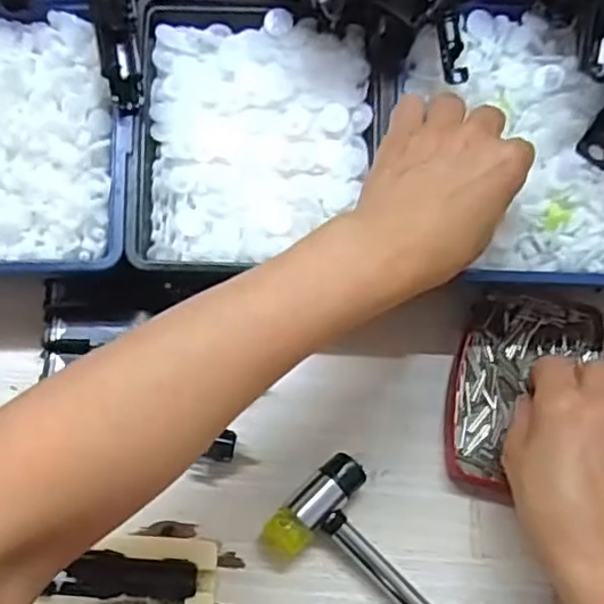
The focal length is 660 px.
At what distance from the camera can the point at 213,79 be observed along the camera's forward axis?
0.399 m

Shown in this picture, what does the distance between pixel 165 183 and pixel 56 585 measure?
227 millimetres

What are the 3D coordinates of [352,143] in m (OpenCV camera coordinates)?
(0.027, -0.088, 0.395)

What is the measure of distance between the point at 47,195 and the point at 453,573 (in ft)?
1.014

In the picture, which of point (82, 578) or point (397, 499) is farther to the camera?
point (397, 499)

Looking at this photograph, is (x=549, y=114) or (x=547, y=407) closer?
(x=547, y=407)

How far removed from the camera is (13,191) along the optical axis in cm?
36.7

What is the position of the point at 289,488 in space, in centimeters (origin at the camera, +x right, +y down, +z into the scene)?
(-0.7, 10.8, 37.2)

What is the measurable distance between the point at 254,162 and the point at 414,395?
166 mm

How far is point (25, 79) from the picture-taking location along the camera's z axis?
37.3 cm

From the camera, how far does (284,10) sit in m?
0.404

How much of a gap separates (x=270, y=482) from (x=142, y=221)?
0.165 metres

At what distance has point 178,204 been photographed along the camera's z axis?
15.13 inches

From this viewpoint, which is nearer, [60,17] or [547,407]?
[547,407]

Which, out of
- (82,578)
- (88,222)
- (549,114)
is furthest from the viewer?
(549,114)

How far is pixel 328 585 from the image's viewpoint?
352mm

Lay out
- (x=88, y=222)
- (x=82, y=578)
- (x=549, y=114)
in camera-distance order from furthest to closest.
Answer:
(x=549, y=114), (x=88, y=222), (x=82, y=578)

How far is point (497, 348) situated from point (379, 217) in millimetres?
150

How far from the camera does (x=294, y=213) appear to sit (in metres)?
0.386

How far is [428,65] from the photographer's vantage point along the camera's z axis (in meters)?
0.408

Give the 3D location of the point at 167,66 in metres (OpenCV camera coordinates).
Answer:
(-0.080, -0.135, 0.400)

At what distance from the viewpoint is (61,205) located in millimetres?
361

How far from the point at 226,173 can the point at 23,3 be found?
0.148 meters
